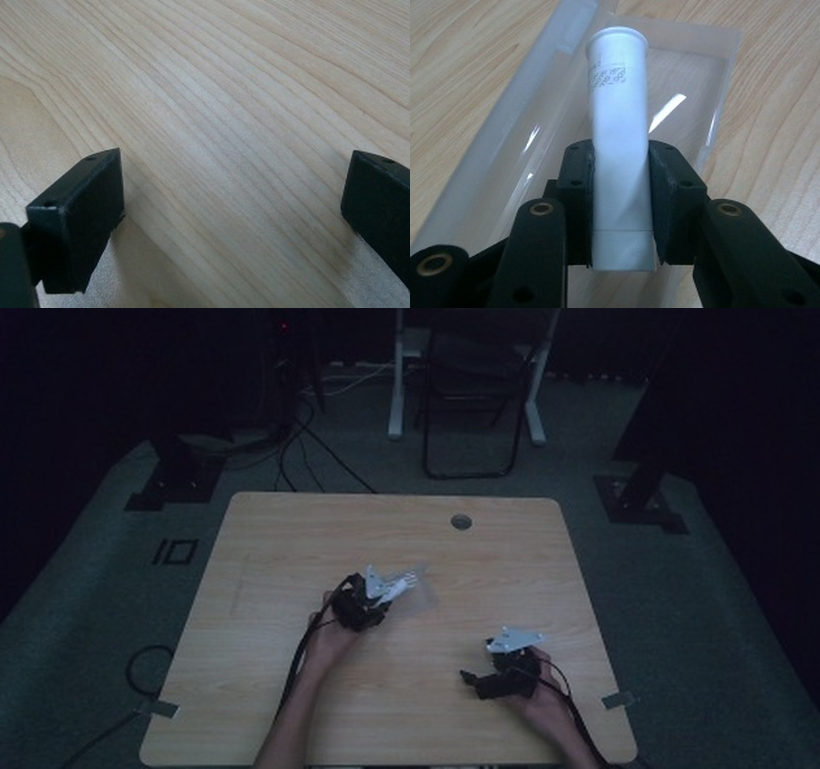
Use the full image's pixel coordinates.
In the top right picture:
### From the camera, how far is the white tube at (616, 123) (millimeters)? Number only.
97

### How long would the white tube at (616, 123) be if I held it up to a ruler (millimeters)? Number only.
87

### How wide does the white tube at (616, 123) measure (millimeters)? Number only.
18

